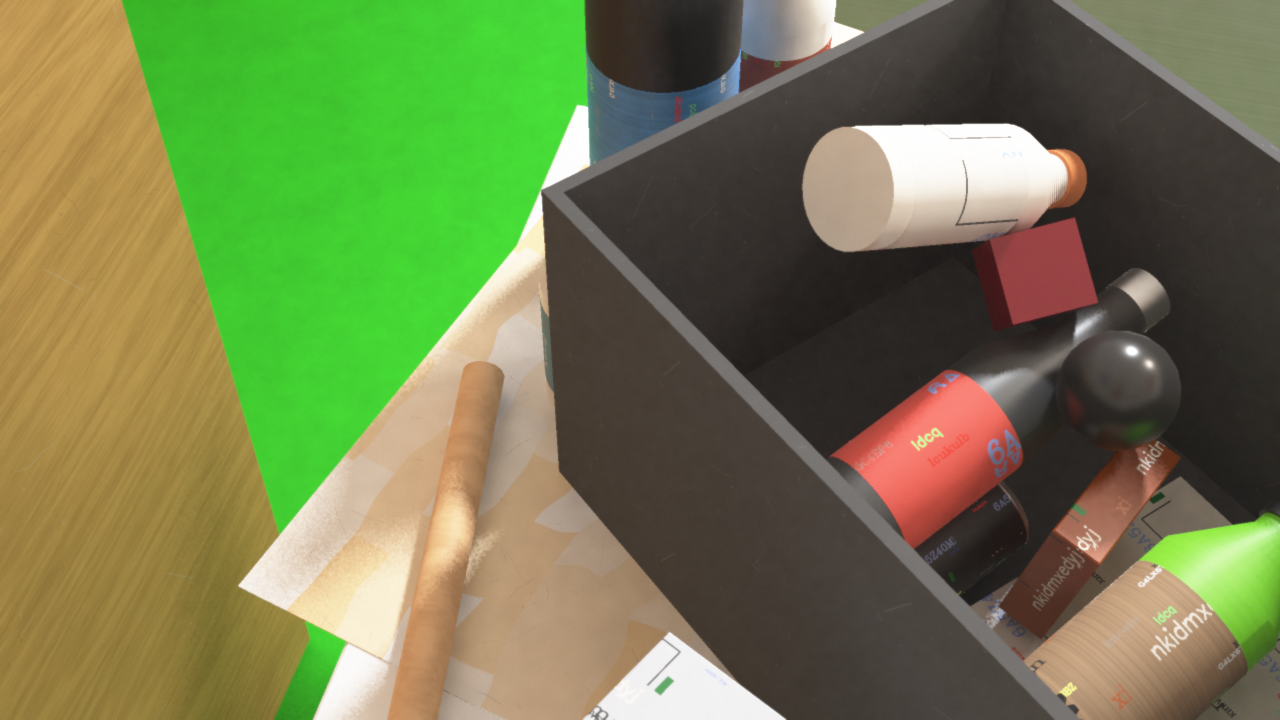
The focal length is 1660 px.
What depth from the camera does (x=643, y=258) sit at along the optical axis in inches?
33.18

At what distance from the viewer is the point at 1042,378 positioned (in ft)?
2.653

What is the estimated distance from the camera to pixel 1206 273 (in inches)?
33.81

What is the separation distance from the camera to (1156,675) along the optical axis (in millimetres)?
731

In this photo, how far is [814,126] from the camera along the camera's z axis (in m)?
0.859

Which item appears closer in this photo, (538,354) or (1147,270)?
(1147,270)

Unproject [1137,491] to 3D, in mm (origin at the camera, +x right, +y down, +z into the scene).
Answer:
(239, 63, 801)

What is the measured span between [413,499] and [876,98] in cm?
33.4

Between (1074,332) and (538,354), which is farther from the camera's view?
(538,354)

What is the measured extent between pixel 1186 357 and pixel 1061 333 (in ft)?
0.371

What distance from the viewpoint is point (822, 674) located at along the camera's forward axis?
75.6cm

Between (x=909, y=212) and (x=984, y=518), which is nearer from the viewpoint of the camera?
(x=909, y=212)

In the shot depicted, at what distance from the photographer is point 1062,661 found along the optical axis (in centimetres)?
74.3

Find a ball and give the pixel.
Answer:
(1118, 390)

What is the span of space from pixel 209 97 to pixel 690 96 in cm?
170.2

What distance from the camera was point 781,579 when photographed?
0.745 meters

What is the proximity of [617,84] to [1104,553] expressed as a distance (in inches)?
14.30

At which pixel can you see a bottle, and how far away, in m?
(982, 415), 0.799 m

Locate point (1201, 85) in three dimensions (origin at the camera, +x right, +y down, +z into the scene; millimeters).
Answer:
(462, -226, 1369)
